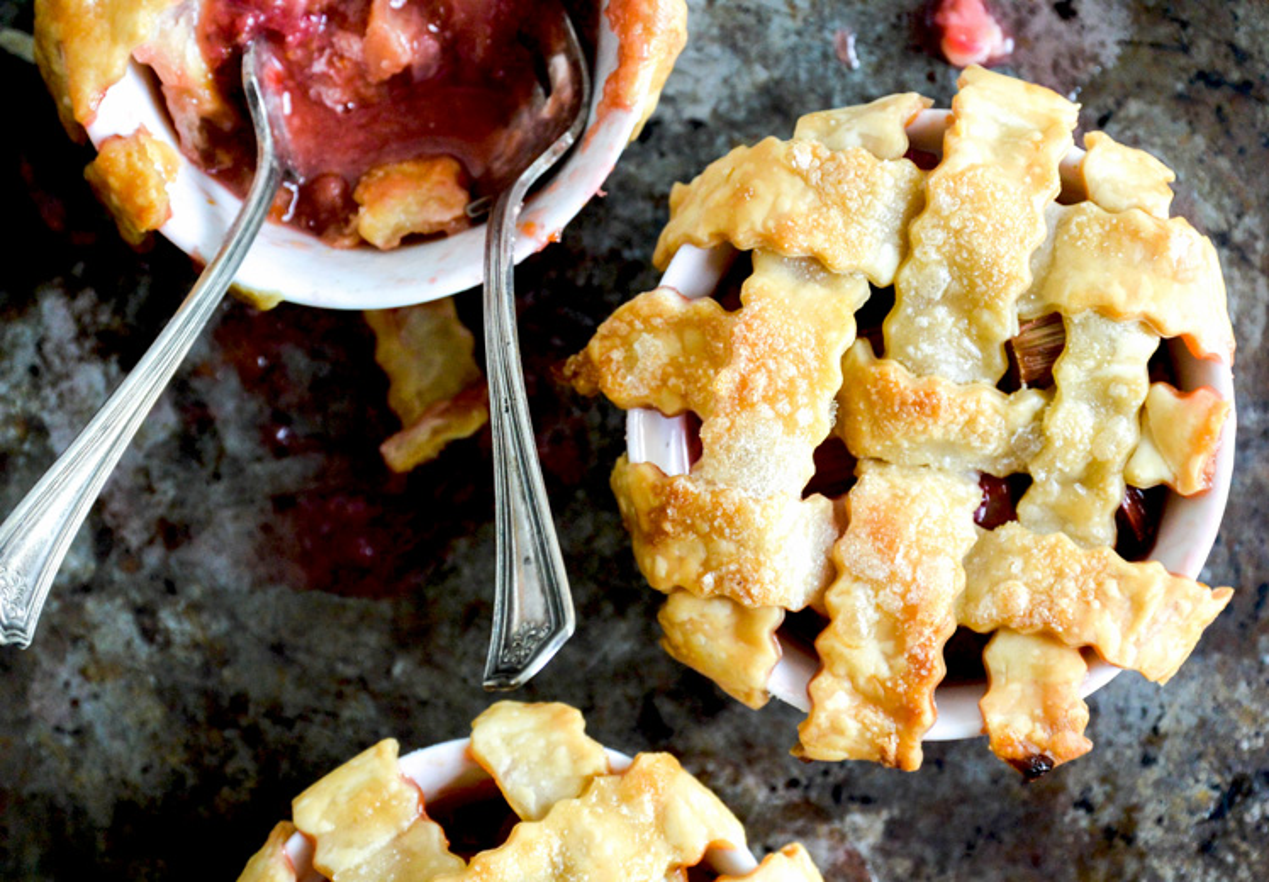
Width of the golden brown pastry strip seen at (x=979, y=228) please.
2.0 centimetres
Let me know the depth of the small white dish seen at (x=1176, y=518).
A. 18.5 centimetres
B. 30.4 centimetres
C. 50.0 centimetres
B
How wide must the gripper open to fit around the small white dish seen at (x=1176, y=518)?
A. 22.3 centimetres
B. 48.5 centimetres
C. 10.2 centimetres
C
how far away is the golden brown pastry strip seen at (x=979, y=228) from the camera in this shot
A. 7.8 centimetres
B. 29.3 centimetres
C. 4.0 centimetres
D. 15.1 centimetres
B
